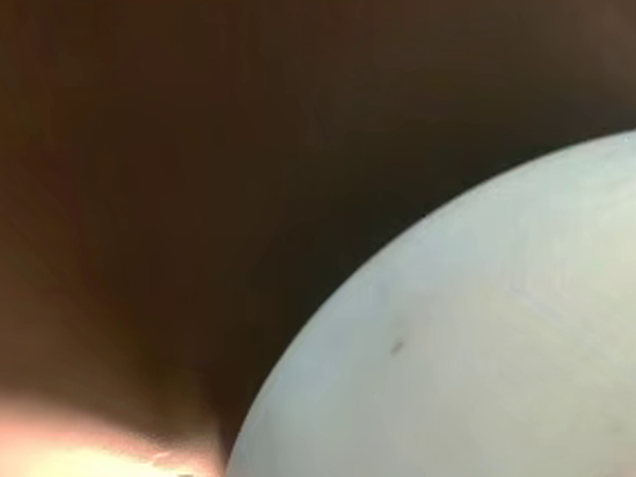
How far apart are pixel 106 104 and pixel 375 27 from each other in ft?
0.10

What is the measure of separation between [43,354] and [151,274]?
0.70 inches

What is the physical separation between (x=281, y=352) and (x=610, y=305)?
0.05m

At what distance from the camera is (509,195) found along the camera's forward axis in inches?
3.39

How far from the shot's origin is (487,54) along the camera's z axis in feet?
0.28

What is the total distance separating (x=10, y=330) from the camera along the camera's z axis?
0.09m

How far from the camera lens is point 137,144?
8.0cm

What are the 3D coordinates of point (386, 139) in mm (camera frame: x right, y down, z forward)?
(8, -12, 88)

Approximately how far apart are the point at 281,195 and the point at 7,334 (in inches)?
1.50

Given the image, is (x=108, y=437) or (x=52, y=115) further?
(x=108, y=437)

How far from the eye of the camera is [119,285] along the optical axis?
0.09m

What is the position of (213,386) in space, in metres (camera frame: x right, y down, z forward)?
(-0.014, 0.020, 0.098)

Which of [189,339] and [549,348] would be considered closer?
[549,348]

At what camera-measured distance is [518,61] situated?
8.8 cm

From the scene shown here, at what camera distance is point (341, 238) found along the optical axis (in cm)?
9.3

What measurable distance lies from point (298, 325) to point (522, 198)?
0.105ft

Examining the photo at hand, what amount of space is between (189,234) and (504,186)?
0.04 metres

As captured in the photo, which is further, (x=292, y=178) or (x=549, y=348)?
(x=292, y=178)

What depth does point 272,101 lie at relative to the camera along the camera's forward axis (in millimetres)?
82

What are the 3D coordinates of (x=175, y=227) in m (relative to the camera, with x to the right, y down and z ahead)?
(-0.017, -0.001, 0.086)

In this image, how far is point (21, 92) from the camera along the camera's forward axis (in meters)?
0.07
